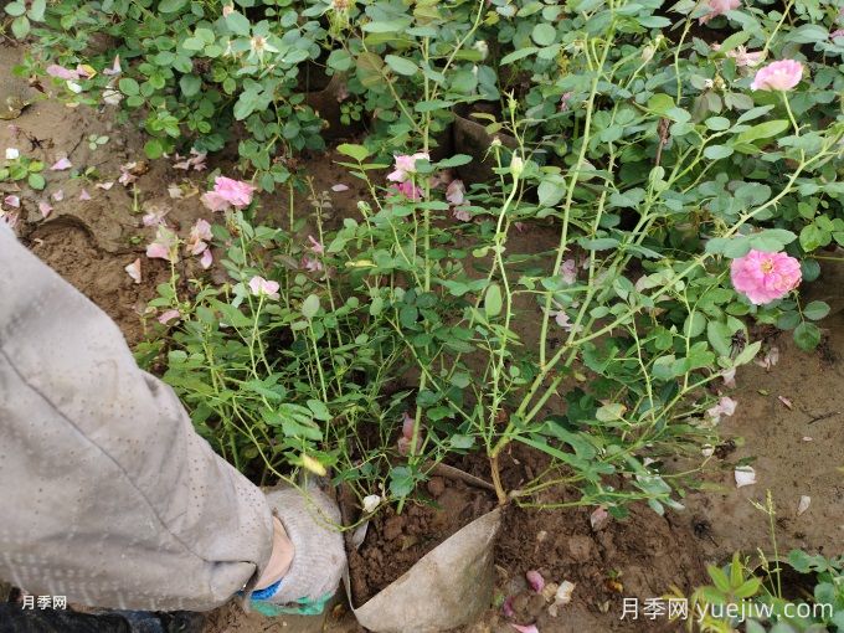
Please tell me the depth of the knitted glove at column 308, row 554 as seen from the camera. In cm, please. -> 84.6cm.
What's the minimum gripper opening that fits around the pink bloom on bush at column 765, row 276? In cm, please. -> 5.6cm.
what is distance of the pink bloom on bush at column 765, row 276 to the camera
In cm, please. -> 75.4cm.
